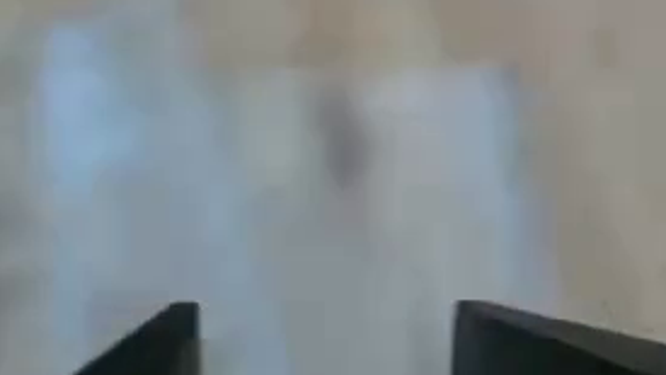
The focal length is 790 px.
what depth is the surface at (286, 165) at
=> 9.6 in
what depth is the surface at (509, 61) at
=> 10.5 in
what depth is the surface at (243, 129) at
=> 9.5 in
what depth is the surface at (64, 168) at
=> 9.0 in
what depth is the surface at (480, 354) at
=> 3.8 in
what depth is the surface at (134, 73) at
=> 9.4 in
